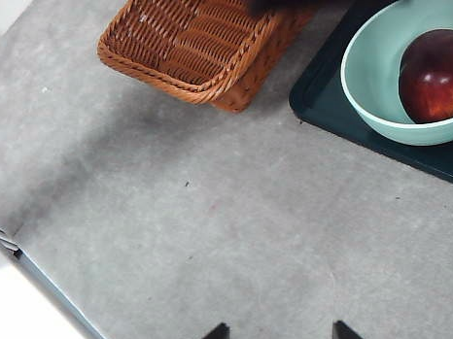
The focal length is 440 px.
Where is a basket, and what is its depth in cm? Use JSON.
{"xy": [198, 43], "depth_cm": 47.5}
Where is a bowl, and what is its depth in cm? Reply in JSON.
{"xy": [377, 93], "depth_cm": 34.1}
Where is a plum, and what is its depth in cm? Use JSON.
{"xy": [444, 73], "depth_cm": 28.9}
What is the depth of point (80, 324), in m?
0.402
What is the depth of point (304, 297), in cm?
32.7
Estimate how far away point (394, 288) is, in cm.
30.6
